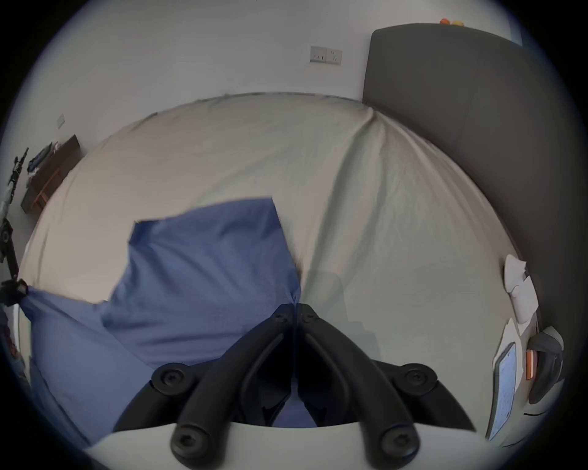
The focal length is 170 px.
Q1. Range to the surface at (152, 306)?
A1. 12.3 centimetres

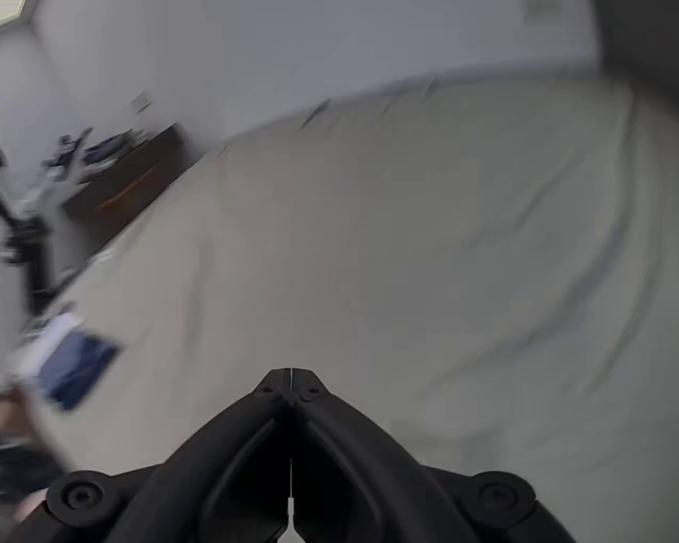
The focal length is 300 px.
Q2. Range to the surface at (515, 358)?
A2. 26.9 centimetres

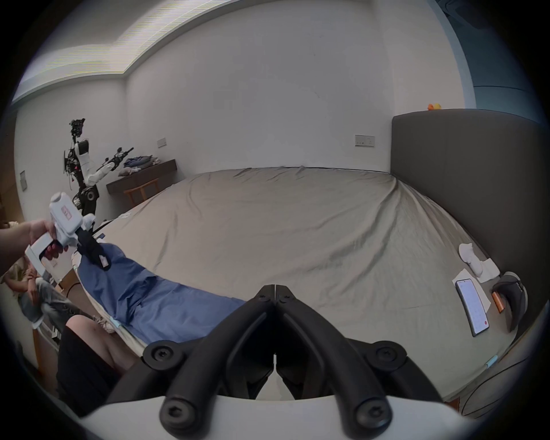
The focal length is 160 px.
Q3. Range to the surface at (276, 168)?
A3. 138.2 centimetres

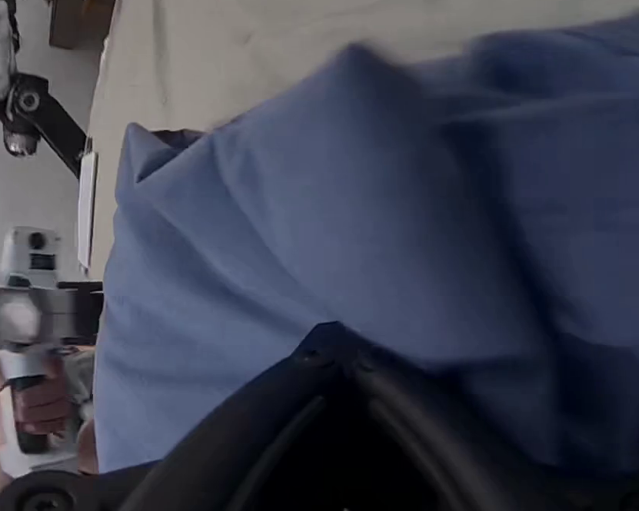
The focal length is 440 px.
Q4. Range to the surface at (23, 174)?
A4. 172.6 centimetres

